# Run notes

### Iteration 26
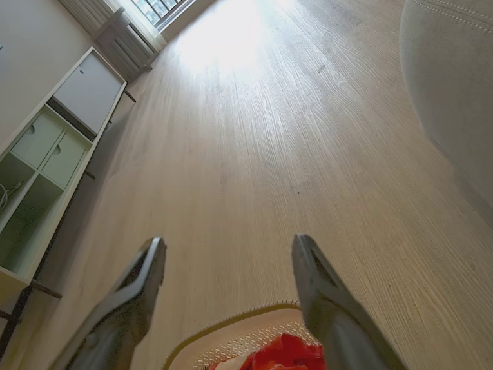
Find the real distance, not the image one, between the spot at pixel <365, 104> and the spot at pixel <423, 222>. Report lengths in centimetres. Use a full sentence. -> The 3D distance between the spot at pixel <365, 104> and the spot at pixel <423, 222> comes to 40.1 centimetres.
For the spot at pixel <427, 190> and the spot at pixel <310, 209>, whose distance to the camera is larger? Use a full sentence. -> Out of the spot at pixel <427, 190> and the spot at pixel <310, 209>, the one further from the camera is the spot at pixel <310, 209>.
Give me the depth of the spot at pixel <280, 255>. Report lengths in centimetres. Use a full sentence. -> In this image, the depth of the spot at pixel <280, 255> is roughly 71.5 centimetres.
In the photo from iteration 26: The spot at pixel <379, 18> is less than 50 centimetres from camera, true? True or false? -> false

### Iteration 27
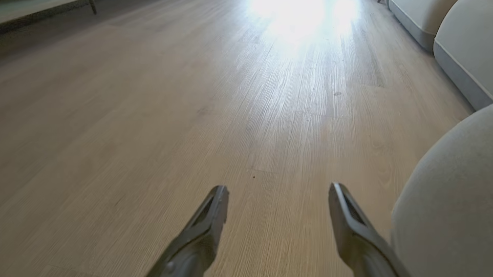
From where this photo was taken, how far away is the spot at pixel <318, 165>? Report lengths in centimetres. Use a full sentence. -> Relative to the camera, the spot at pixel <318, 165> sits at a depth of 63.1 centimetres.
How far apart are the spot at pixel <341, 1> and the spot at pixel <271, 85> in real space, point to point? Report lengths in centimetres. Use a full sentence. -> The Euclidean distance from the spot at pixel <341, 1> to the spot at pixel <271, 85> measures 193.9 centimetres.
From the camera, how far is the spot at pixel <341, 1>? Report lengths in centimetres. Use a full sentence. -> The spot at pixel <341, 1> lies at roughly 236.0 centimetres from the camera.
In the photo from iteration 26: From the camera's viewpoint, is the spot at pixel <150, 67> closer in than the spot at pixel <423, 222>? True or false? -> false
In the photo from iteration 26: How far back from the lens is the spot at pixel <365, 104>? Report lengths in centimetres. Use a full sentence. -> The z-distance from the camera to the spot at pixel <365, 104> is 86.1 centimetres.

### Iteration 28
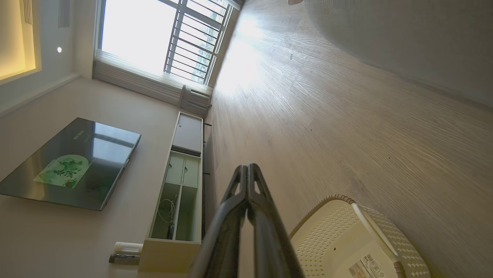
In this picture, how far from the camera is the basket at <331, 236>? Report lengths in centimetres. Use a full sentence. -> Looking through the camera, the basket at <331, 236> is about 46.0 centimetres away.
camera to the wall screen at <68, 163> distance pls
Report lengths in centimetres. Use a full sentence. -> The distance from the camera to the wall screen at <68, 163> comes out to 169.0 centimetres.
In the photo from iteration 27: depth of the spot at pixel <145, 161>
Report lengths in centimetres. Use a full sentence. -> The depth of the spot at pixel <145, 161> is 64.9 centimetres.
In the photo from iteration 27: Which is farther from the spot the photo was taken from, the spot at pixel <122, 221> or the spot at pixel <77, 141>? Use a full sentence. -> Between the spot at pixel <122, 221> and the spot at pixel <77, 141>, the object deeper in the scene is the spot at pixel <77, 141>.
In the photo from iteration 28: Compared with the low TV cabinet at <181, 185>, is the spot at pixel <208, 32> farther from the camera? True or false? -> true
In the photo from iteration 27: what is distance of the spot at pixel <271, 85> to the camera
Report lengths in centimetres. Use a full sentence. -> The image puts the spot at pixel <271, 85> at a depth of 97.9 centimetres.
